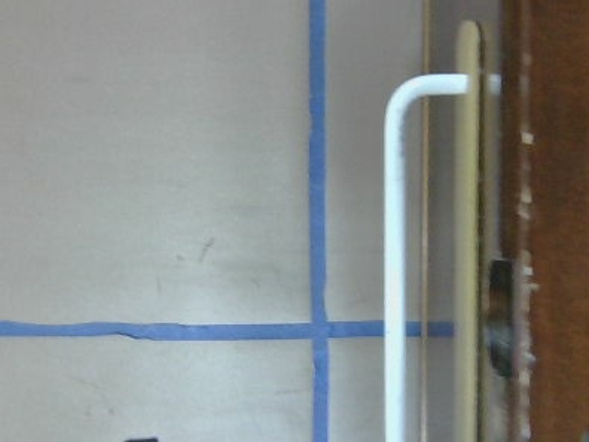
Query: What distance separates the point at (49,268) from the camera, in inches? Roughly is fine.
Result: 17
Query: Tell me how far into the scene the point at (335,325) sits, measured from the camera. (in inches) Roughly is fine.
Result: 17
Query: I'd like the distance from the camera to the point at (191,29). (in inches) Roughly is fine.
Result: 17
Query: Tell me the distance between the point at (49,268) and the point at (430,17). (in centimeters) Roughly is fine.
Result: 28
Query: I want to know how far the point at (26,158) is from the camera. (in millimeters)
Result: 434
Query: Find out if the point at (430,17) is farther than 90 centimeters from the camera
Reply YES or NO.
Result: NO
